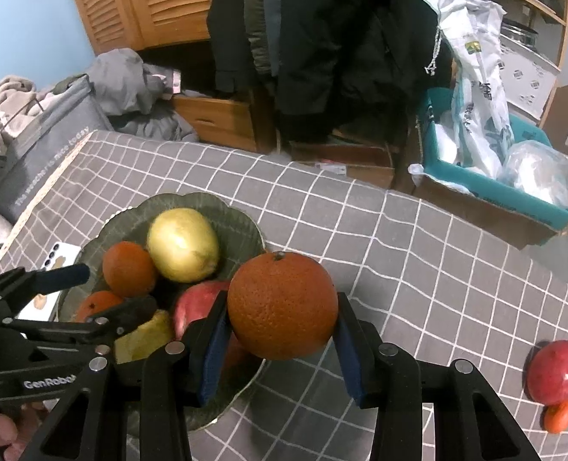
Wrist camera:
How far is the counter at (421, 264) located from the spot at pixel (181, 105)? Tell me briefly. 0.877 meters
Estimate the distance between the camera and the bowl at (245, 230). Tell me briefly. 0.235 meters, roughly.
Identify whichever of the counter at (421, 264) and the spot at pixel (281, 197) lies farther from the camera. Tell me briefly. That's the spot at pixel (281, 197).
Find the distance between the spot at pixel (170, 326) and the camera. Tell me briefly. 0.193 meters.
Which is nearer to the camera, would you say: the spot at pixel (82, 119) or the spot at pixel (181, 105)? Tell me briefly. The spot at pixel (82, 119) sits closer.
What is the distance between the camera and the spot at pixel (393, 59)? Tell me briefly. I'd estimate 0.394 meters.
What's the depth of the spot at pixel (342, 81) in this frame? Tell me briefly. That's 0.496 meters.
